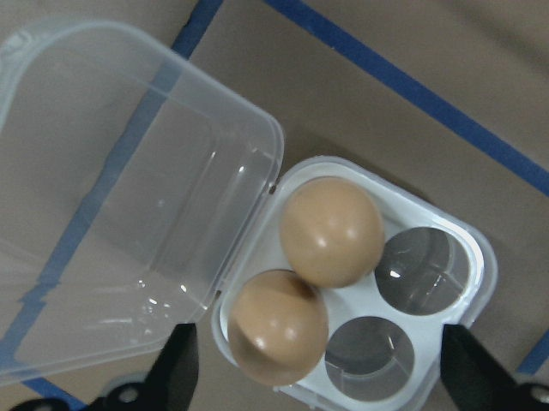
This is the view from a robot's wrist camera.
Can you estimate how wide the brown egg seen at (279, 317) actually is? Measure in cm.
4.1 centimeters

